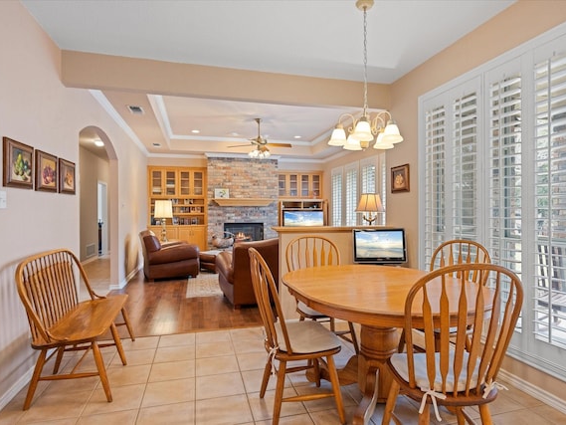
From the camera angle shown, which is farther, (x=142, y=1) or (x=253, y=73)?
(x=253, y=73)

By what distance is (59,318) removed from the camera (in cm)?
257

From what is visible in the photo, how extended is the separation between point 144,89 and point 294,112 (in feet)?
9.17

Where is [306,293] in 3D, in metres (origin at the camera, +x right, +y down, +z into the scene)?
(0.13, 0.45, 1.88)

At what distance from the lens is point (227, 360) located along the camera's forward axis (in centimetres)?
279

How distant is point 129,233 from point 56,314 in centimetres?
377

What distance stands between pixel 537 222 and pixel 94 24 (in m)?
3.50

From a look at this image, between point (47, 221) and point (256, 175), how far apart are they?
6054mm

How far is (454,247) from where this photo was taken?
295 cm

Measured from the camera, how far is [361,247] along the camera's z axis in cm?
354

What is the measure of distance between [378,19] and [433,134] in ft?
3.83

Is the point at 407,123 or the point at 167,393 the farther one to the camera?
the point at 407,123

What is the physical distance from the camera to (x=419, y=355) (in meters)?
1.73

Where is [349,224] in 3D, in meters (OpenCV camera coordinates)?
(1.46, 0.26, 7.38)

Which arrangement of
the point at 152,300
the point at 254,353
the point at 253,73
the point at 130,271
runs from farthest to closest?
the point at 130,271
the point at 152,300
the point at 253,73
the point at 254,353

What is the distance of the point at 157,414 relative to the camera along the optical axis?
2081 mm

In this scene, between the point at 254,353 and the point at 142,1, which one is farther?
the point at 254,353

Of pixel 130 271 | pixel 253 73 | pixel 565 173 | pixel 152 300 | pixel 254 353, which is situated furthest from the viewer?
pixel 130 271

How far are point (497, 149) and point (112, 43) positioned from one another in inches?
128

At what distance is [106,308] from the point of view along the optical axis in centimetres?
276

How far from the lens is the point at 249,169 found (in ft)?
28.3

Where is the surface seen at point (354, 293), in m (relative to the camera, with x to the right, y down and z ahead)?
(0.40, 0.45, 1.88)

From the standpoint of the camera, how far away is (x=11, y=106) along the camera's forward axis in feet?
7.57
